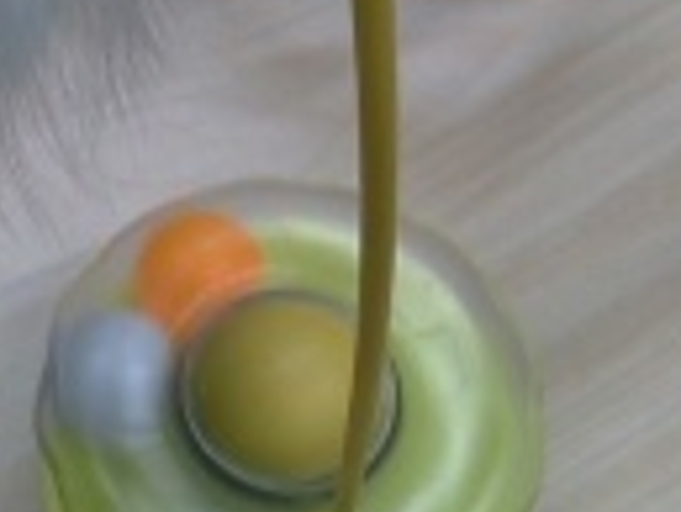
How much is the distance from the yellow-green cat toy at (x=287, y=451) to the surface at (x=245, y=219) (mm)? About 46 mm apart.
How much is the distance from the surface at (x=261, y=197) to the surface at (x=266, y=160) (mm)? About 65 mm apart.
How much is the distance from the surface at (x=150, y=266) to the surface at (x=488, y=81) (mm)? About 129 mm apart.
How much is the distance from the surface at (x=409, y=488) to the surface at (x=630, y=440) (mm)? About 97 mm apart.
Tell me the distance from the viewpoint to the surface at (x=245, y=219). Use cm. Estimated at 21.1 cm.
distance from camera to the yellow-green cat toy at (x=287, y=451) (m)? Roughly 0.187 m from the viewpoint.
